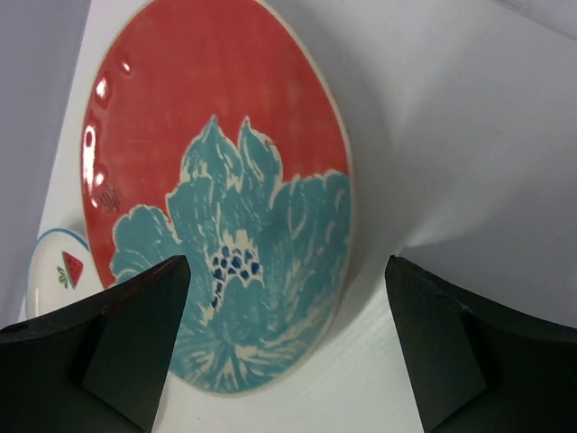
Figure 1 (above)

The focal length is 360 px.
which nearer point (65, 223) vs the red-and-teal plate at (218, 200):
red-and-teal plate at (218, 200)
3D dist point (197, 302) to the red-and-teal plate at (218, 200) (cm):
6.5
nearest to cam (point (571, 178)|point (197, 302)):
point (571, 178)
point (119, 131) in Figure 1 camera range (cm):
23.9
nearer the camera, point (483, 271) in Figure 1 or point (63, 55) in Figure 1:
point (483, 271) in Figure 1
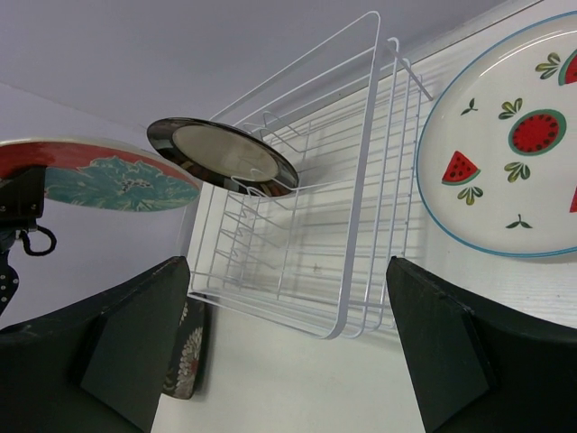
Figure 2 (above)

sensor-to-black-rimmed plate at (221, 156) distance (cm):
51.8
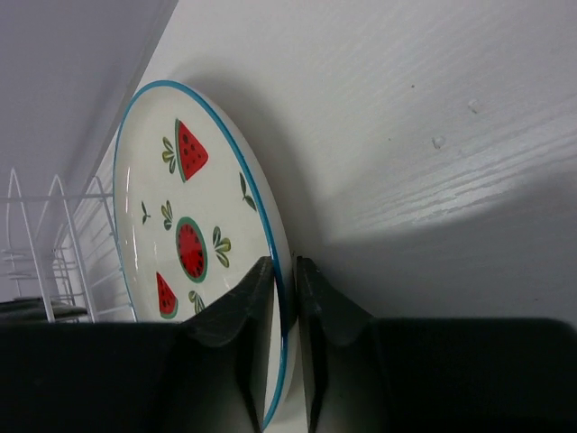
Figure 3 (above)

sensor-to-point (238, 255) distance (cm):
17.1
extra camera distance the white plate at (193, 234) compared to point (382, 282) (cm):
8.2
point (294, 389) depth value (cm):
16.3
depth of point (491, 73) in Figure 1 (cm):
12.5
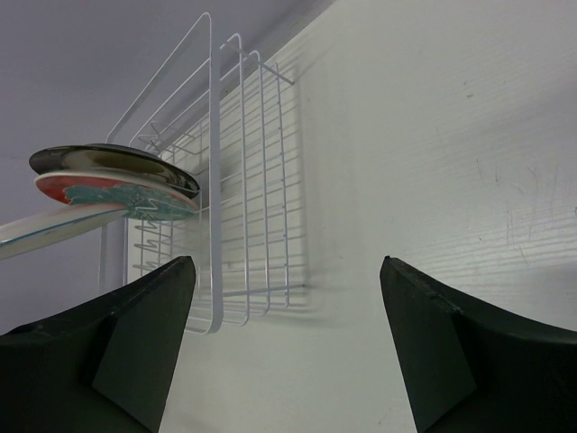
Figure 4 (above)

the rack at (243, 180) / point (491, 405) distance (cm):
42.4
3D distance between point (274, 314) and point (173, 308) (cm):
29.3
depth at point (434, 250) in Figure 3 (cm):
10.4
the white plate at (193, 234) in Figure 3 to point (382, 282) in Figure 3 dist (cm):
11.8
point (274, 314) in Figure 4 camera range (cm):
40.4
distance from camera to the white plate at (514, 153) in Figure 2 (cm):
30.2
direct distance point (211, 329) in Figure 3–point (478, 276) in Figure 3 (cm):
7.1
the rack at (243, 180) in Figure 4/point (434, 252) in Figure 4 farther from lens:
rack at (243, 180) in Figure 4
